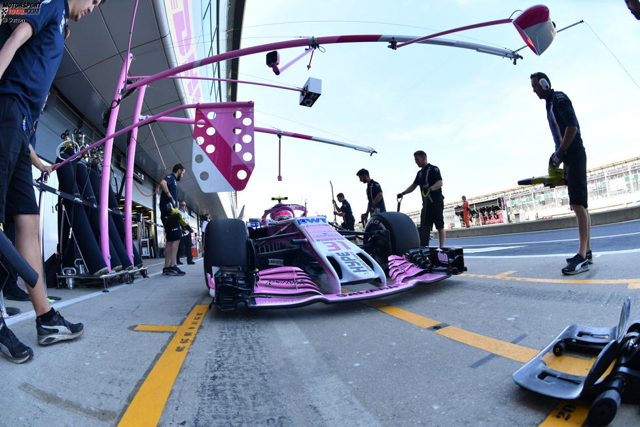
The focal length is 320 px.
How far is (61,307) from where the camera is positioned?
112 inches

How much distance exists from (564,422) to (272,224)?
3672 mm

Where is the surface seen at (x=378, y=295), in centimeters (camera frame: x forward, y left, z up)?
(242, -44, -61)

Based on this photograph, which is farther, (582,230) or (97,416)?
(582,230)

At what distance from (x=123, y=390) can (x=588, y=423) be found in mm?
1543

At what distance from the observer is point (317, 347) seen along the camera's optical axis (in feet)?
5.58

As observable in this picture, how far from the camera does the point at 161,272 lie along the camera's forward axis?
20.9ft

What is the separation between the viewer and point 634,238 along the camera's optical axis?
15.3 ft

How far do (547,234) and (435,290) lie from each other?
7846mm

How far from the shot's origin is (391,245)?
351 centimetres

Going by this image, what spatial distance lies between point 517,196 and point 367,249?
17955 mm

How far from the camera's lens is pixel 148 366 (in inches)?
59.0

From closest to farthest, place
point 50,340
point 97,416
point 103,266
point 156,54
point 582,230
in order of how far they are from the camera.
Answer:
point 97,416 < point 50,340 < point 582,230 < point 103,266 < point 156,54

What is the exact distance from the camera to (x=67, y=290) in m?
4.06

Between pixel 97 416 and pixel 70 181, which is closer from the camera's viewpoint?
pixel 97 416

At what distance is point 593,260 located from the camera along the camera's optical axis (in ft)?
10.4

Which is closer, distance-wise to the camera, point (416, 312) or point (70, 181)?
point (416, 312)

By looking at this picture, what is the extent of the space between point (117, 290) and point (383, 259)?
126 inches

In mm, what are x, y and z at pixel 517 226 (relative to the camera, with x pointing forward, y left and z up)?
(13422, -8210, -529)

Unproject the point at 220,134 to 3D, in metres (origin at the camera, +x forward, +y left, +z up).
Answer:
(3.56, 1.10, 0.87)

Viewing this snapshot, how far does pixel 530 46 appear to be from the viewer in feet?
15.6

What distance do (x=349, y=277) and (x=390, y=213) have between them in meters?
1.27

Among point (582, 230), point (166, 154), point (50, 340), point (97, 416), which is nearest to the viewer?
point (97, 416)
